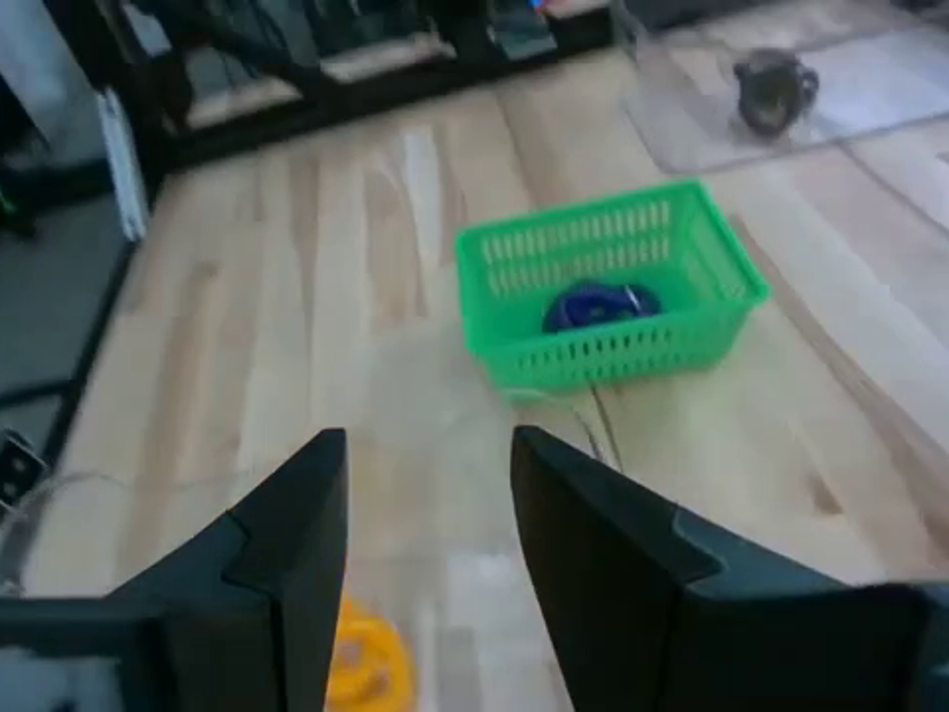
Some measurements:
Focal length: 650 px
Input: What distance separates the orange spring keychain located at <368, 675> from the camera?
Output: 28.5 centimeters
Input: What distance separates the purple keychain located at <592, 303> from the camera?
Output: 38.7 centimeters
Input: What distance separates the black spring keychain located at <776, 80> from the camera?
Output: 46.8 centimeters
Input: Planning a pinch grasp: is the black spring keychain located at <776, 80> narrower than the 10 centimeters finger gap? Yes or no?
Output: yes
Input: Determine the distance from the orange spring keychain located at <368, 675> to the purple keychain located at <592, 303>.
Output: 24.1 centimeters
